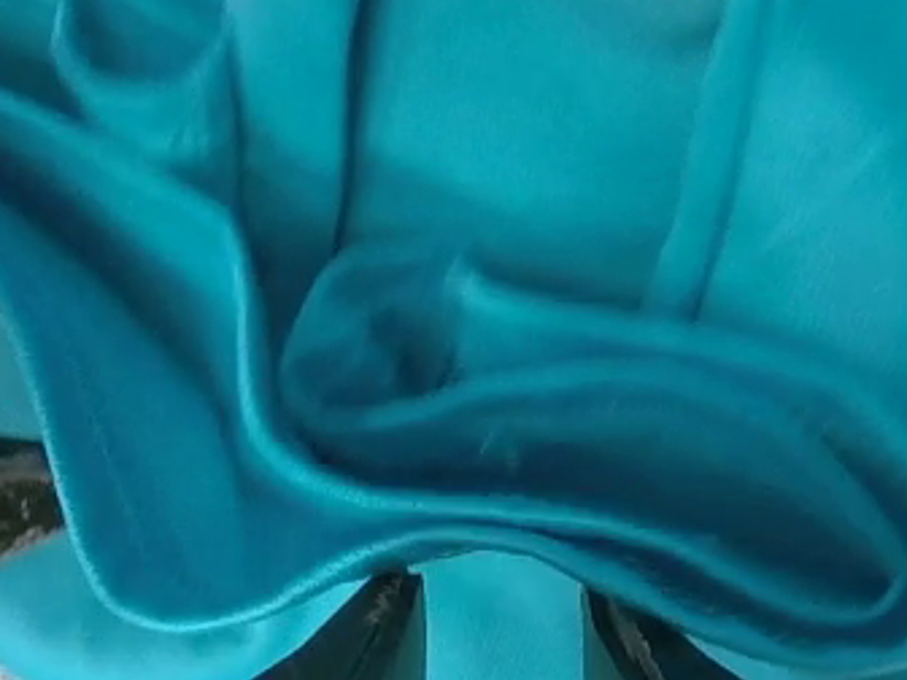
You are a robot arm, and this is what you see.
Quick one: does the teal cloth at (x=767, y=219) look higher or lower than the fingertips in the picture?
higher
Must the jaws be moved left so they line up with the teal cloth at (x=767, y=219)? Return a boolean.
false
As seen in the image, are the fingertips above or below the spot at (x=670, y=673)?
above
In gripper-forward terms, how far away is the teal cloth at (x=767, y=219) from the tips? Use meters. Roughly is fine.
0.02 meters
